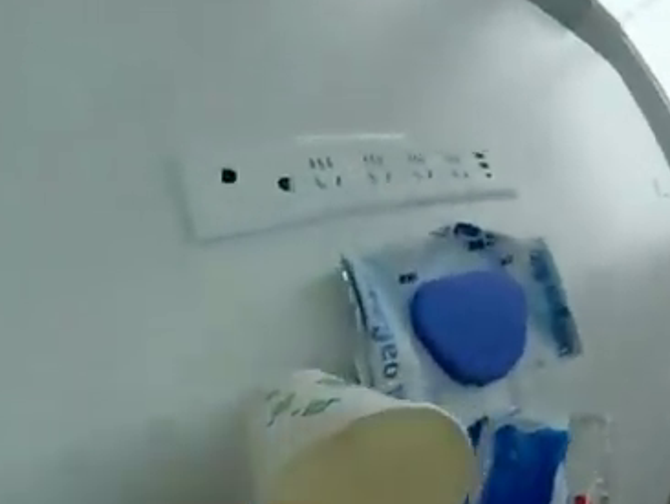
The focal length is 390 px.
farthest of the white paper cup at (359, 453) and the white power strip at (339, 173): the white power strip
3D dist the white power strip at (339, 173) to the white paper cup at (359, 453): 19.7cm
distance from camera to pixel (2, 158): 17.7cm
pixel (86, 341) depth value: 16.7cm
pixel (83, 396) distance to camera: 15.6cm
